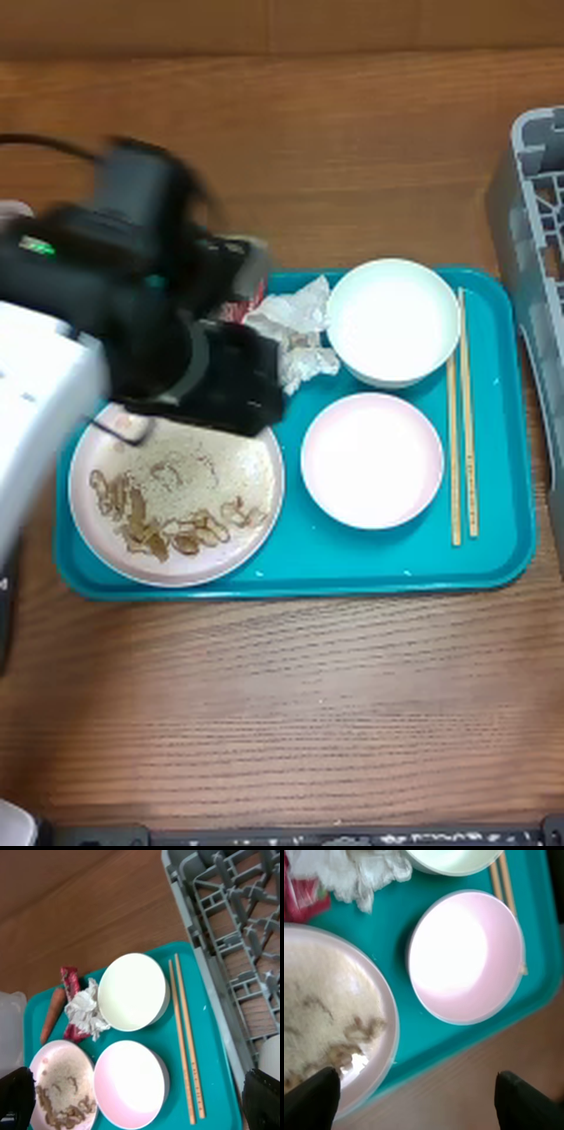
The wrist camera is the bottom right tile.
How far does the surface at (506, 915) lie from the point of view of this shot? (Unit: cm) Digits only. 23.4
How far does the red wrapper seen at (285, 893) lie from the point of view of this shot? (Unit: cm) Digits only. 19.0
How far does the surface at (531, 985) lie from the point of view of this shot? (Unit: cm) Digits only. 32.4
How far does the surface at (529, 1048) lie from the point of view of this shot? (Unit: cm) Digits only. 34.9
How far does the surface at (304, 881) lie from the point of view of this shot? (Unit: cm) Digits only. 19.1
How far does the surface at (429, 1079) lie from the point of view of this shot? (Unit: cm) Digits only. 30.2
